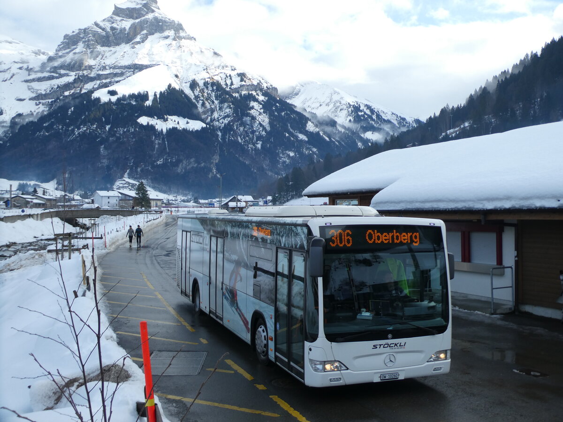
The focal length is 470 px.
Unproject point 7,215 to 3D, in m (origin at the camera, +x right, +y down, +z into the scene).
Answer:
(-32.16, 0.52, 55.62)

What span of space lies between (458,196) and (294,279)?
9052 millimetres

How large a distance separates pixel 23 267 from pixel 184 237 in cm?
1691

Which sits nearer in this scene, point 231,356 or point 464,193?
point 231,356

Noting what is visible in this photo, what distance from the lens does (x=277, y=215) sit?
9117 millimetres

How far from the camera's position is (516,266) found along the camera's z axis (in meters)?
14.6

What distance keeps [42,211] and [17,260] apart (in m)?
54.5

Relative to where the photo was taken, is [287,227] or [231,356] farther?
[231,356]

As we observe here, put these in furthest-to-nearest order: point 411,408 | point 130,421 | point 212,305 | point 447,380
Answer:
point 212,305
point 447,380
point 411,408
point 130,421

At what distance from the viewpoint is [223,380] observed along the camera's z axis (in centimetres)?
864

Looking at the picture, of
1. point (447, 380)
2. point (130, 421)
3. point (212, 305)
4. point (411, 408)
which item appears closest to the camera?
point (130, 421)

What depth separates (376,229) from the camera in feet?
24.7

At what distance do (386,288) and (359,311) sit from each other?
57 centimetres

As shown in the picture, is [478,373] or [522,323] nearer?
[478,373]

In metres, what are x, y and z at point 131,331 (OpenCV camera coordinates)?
(-3.88, 3.13, 12.27)

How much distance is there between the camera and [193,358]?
999cm

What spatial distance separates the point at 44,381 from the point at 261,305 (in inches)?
149

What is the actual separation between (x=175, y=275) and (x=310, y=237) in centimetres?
1713

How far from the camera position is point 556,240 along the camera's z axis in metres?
13.6

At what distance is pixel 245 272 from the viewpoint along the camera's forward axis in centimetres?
998

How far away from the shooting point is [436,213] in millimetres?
15648

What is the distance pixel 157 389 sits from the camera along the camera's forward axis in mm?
8219

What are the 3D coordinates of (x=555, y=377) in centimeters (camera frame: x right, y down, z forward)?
(507, 309, 877)
